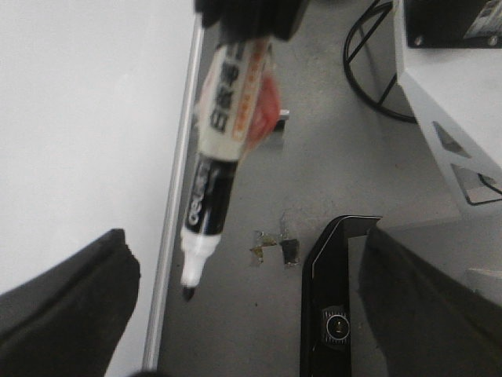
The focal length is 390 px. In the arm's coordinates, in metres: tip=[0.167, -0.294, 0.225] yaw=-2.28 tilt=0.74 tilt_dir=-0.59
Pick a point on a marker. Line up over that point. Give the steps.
Marker: pixel (232, 84)
Where the gripper would land: (274, 323)
Error right in the picture ≈ -0.006 m
Error up in the picture ≈ 0.064 m
Picture right, in the arm's axes = (cos(yaw), sin(yaw)) = (cos(-2.28), sin(-2.28)) = (-0.651, -0.759)
Picture up, in the arm's axes = (-sin(yaw), cos(yaw)) = (0.759, -0.651)
Move = error right * picture right + error up * picture up = -0.006 * (-0.651, -0.759) + 0.064 * (0.759, -0.651) = (0.052, -0.037) m
New position = tip + move = (0.167, -0.294) + (0.052, -0.037) = (0.219, -0.331) m
Length of the move = sqrt(0.052^2 + (-0.037)^2) = 0.064 m
Lined up before moving (within 0.02 m)? 0.064 >= 0.02, so no
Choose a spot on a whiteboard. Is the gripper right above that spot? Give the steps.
Whiteboard: pixel (92, 71)
Where the gripper would land: (274, 323)
Error right in the picture ≈ -0.142 m
Error up in the picture ≈ 0.180 m
Picture right, in the arm's axes = (cos(yaw), sin(yaw)) = (cos(-2.28), sin(-2.28)) = (-0.651, -0.759)
Picture up, in the arm's axes = (-sin(yaw), cos(yaw)) = (0.759, -0.651)
Move = error right * picture right + error up * picture up = -0.142 * (-0.651, -0.759) + 0.180 * (0.759, -0.651) = (0.229, -0.009) m
New position = tip + move = (0.167, -0.294) + (0.229, -0.009) = (0.396, -0.303) m
Length of the move = sqrt(0.229^2 + (-0.009)^2) = 0.229 m
Lined up (within 0.02 m)? 0.229 >= 0.02, so no
